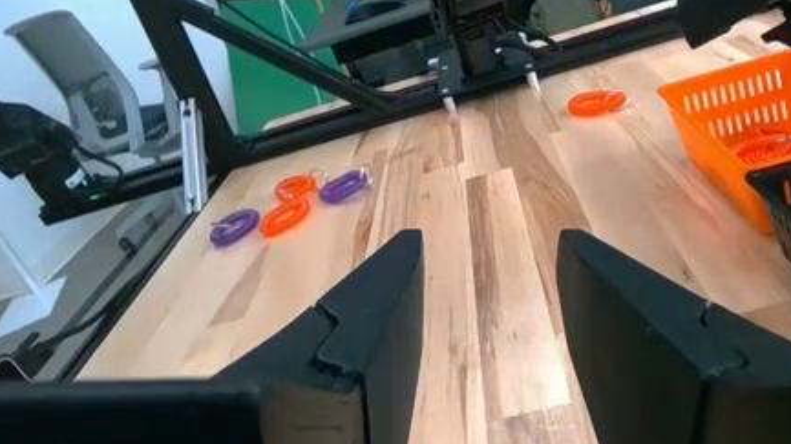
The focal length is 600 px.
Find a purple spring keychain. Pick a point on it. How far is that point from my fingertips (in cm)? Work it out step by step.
Where the fingertips would meet: at (497, 254), depth ~ 10.9 cm
Purple spring keychain: at (236, 225), depth ~ 59.9 cm
Ahead = object depth - fingertip depth = 59.9 - 10.9 = 49.0 cm
Right of the fingertips ~ -21.5 cm
Down from the fingertips ~ 5.5 cm
Total distance = sqrt(ahead**2 + right**2 + down**2) = sqrt(49.0**2 + (-21.5)**2 + 5.5**2) = 53.8 cm
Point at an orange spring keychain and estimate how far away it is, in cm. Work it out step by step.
Location: (598, 103)
Opposite edges: (569, 103), (625, 103)
Span in pixels = 625 - 569 = 56 px
True span ~ 5.9 cm
Distance from the camera = focal length * true span / span in pixels = 600 * 5.9 / 56 = 63.2 cm
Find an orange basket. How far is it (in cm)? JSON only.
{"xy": [780, 95], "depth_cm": 45.0}
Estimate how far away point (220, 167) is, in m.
0.77
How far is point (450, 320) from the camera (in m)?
0.37
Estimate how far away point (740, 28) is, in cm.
68.0
